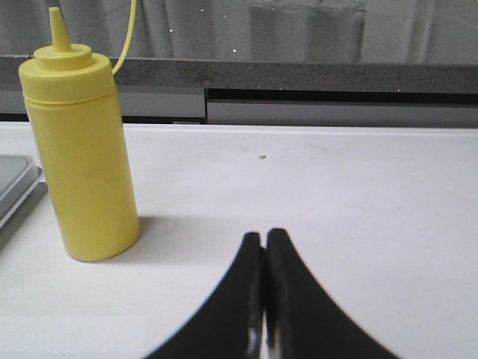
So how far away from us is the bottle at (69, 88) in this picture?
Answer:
0.290 m
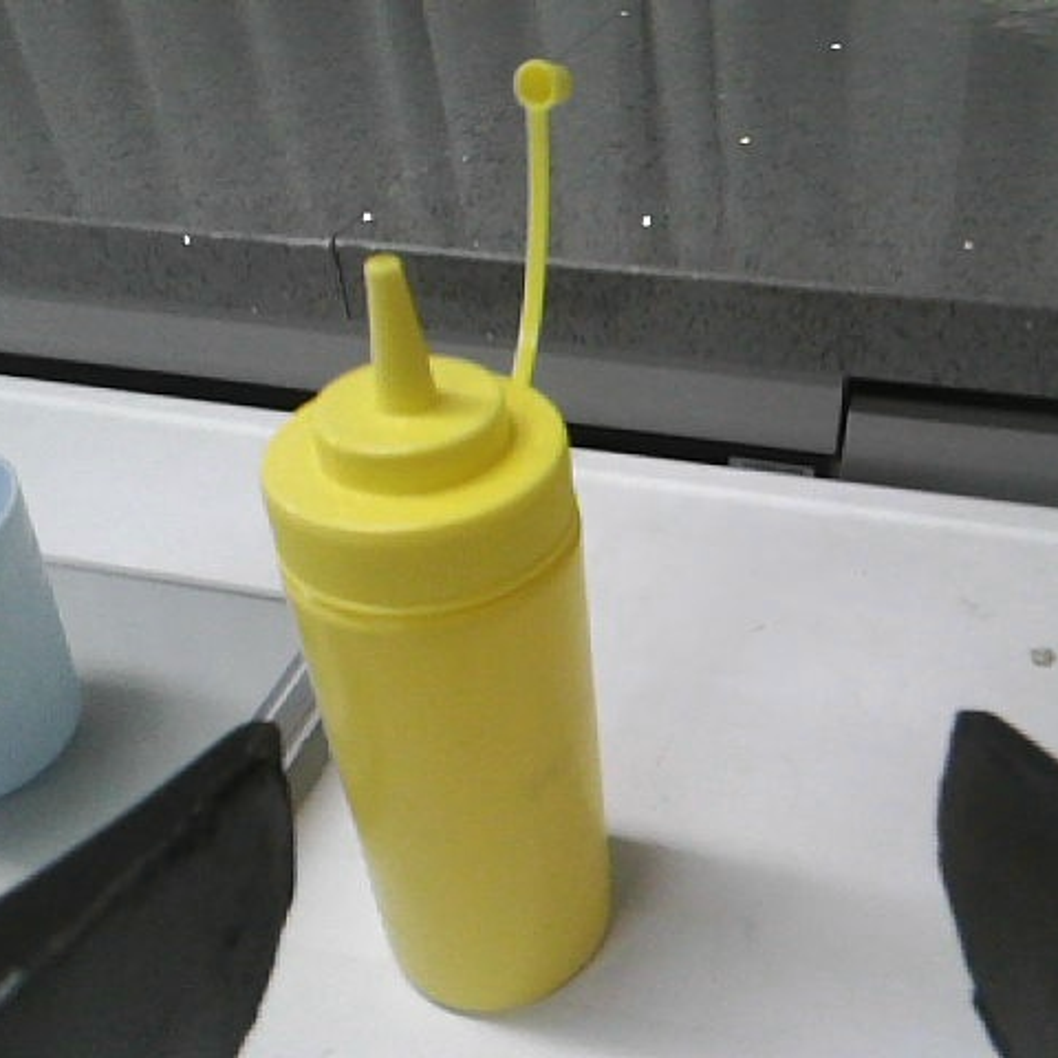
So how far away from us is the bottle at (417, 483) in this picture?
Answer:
0.197 m
